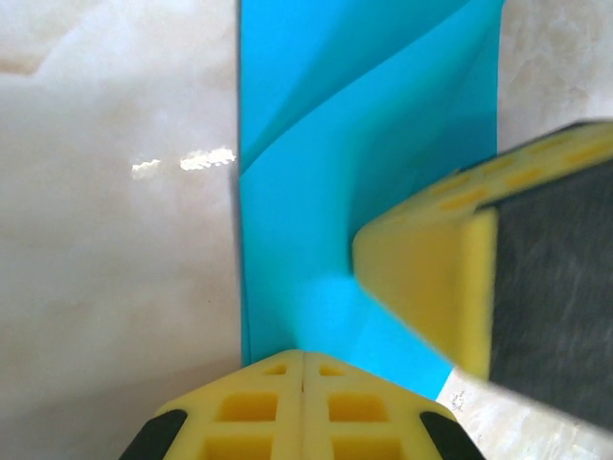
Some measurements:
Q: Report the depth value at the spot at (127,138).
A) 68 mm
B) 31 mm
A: A
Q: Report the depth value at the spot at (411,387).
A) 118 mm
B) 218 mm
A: A
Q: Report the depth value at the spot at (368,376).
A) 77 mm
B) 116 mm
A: A
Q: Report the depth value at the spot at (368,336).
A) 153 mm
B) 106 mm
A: B
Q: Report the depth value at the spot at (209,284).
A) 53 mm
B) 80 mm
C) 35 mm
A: B
